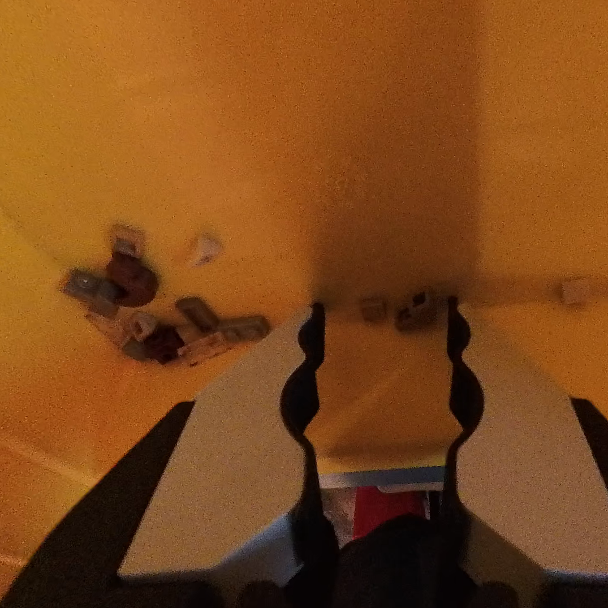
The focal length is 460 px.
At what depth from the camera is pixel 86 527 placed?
2.91 inches

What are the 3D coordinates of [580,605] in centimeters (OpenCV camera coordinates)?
(3.6, 3.9, 4.9)

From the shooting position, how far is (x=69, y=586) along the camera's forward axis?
0.065 metres

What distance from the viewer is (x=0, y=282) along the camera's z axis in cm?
14.8

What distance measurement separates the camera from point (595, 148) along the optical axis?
105mm

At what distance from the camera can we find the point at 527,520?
0.201 ft

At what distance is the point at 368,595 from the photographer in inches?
9.79

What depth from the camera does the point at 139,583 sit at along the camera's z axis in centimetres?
6.4

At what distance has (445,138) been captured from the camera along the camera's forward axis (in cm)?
11.0

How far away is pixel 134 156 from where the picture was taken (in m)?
0.128
